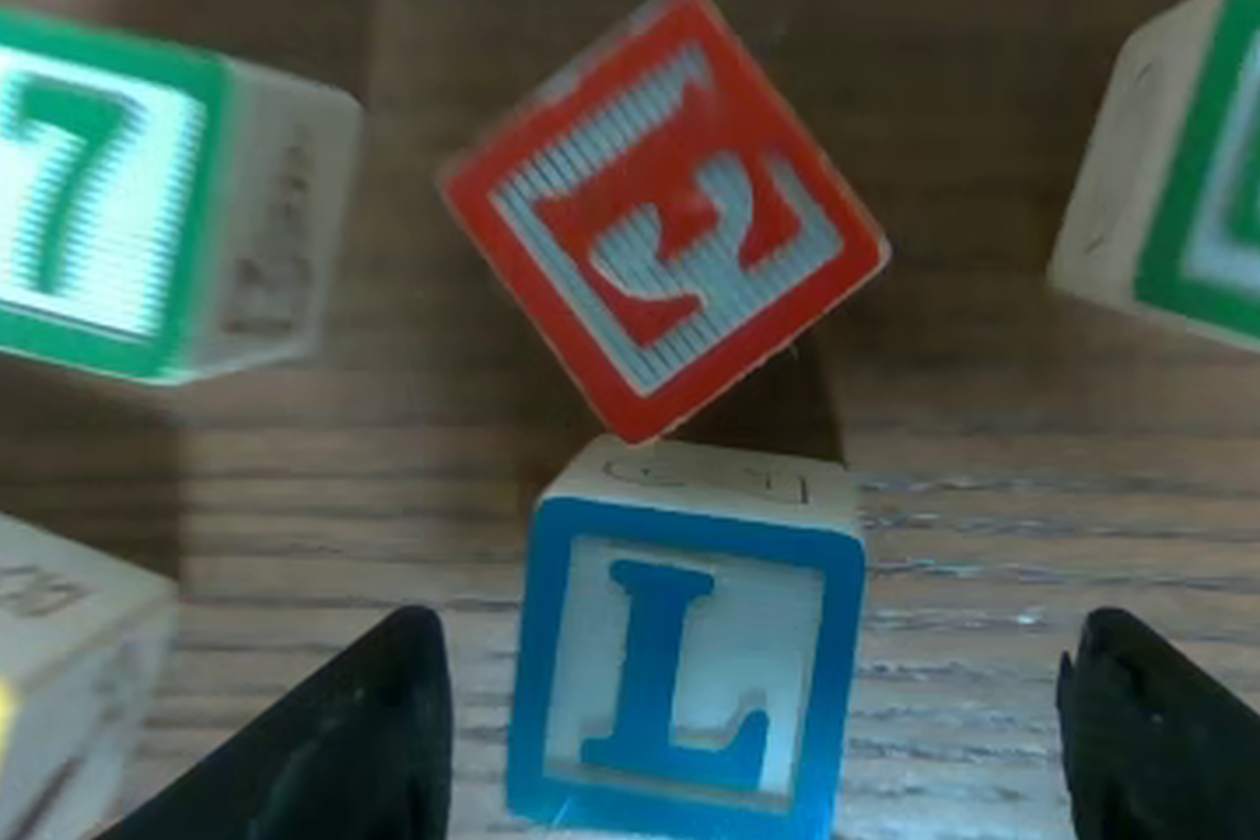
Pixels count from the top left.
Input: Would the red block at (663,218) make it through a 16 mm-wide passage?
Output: no
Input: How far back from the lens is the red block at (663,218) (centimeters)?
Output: Somewhere near 9.8 cm.
